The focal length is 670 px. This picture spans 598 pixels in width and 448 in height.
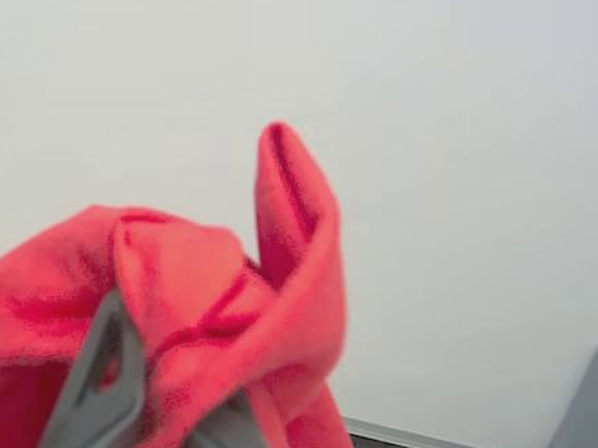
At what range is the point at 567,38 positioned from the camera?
508mm

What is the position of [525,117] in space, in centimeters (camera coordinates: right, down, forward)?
(16.1, -7.7, 53.5)

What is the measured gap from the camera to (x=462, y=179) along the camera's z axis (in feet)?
1.844

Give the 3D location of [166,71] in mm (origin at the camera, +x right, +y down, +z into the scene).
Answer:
(-108, -125, 544)

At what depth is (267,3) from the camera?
1.688 feet

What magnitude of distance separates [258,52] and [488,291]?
27.8 cm

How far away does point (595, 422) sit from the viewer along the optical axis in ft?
2.119

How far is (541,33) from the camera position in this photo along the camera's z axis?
50.8cm

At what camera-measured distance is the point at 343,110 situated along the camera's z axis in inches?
21.46

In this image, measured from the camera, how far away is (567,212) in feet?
1.855

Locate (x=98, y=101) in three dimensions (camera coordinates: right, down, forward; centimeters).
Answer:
(-17.2, -10.7, 56.1)

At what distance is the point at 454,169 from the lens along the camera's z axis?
1.831ft

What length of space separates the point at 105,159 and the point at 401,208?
0.259 m

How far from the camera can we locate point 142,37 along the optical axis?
0.534 m
